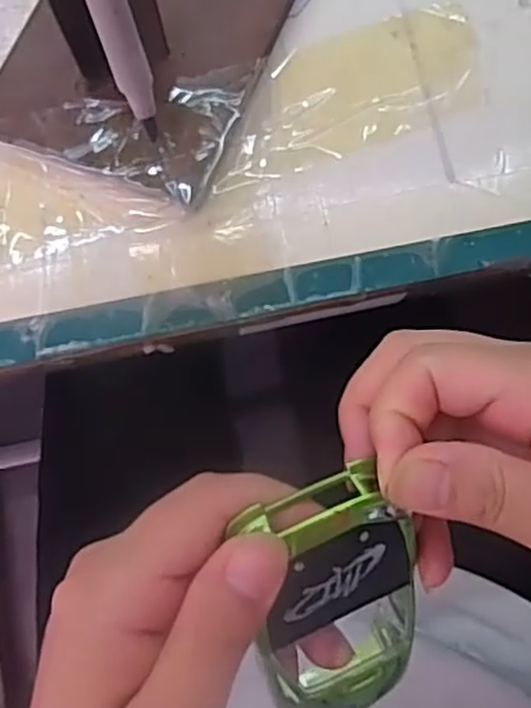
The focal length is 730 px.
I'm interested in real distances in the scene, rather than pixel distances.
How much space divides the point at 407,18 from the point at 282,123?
0.252 feet

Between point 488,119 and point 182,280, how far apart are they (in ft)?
0.492

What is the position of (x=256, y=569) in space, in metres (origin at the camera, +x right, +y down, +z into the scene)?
(-0.002, 0.052, 0.184)

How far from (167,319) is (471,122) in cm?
15.6

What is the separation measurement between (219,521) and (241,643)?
0.094 feet

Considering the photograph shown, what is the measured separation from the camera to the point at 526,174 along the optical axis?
0.303 meters

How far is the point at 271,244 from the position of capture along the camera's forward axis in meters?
0.299

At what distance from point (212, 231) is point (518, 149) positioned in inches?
5.36

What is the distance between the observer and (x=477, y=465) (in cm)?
18.6

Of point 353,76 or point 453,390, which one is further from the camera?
point 353,76

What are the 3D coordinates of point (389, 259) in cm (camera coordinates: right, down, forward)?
(5.2, -3.9, 30.0)

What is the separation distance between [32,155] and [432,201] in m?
0.168

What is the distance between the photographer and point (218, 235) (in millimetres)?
296

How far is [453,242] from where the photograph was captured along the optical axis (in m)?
0.299

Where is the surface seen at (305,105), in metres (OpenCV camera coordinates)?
(0.017, -0.107, 0.307)

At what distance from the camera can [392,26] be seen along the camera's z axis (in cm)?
31.3

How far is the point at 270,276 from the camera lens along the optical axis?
0.980ft

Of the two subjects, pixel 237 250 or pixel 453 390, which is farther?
pixel 237 250

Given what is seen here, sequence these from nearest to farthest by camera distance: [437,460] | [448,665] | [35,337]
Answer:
[437,460], [35,337], [448,665]

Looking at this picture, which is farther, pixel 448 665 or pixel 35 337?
pixel 448 665

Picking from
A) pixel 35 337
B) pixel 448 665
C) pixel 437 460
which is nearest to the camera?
pixel 437 460

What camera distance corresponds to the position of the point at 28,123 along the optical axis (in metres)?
0.296

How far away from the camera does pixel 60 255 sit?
30.0 cm
